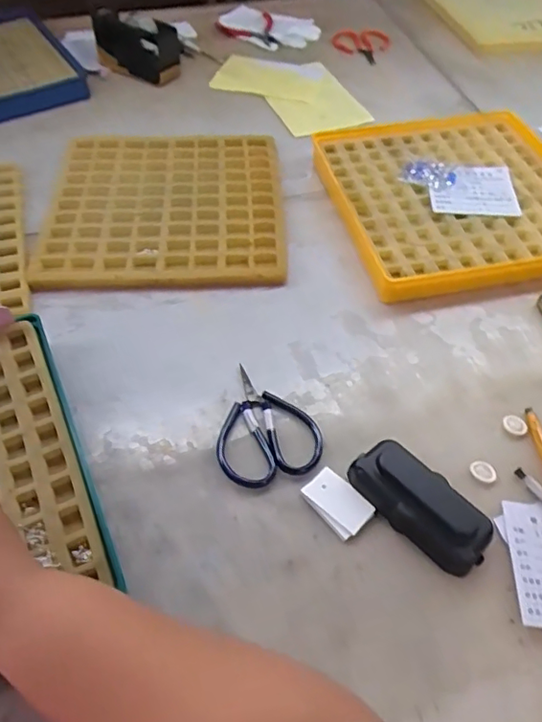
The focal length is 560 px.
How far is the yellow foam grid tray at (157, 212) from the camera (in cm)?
63.8
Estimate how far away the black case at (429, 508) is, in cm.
41.8
